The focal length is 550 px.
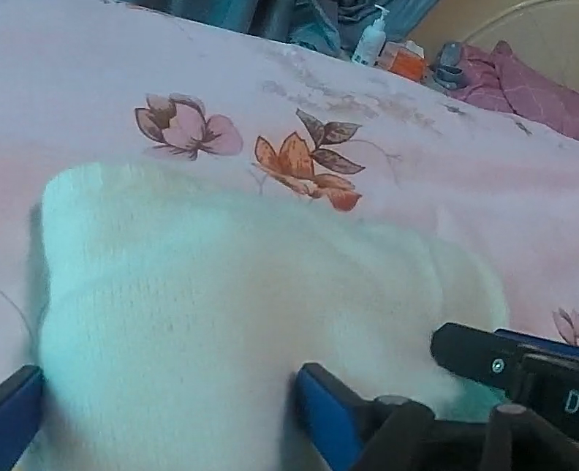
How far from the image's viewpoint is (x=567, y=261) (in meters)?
0.305

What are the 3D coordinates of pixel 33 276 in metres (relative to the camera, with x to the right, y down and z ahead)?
(-0.079, 0.013, 0.156)

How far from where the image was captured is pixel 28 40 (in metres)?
0.240

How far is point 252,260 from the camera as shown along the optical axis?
158 mm

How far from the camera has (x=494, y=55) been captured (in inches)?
64.99

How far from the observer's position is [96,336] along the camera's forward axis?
12.7 centimetres

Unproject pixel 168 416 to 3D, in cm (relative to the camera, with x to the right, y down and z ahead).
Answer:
(-2.7, 4.2, 11.9)

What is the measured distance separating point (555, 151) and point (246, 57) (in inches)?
11.33

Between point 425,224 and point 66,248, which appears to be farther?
point 425,224

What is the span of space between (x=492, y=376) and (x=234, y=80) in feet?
0.641

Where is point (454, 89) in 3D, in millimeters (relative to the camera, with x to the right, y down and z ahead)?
(502, -425, 1532)

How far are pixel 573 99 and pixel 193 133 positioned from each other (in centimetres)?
190.0

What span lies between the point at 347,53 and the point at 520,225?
1217 millimetres

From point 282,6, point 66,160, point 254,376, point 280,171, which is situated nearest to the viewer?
point 254,376

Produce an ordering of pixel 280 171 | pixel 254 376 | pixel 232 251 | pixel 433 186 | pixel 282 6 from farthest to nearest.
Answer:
pixel 282 6 > pixel 433 186 > pixel 280 171 > pixel 232 251 > pixel 254 376

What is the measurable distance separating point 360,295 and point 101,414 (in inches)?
3.73

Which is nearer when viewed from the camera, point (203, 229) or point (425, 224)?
point (203, 229)

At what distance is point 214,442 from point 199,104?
0.553ft

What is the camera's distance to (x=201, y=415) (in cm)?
12.2

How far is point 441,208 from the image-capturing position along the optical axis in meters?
0.276

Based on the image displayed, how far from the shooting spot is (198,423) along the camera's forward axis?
120 millimetres

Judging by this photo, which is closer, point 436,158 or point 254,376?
point 254,376

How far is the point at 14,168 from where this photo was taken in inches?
6.89
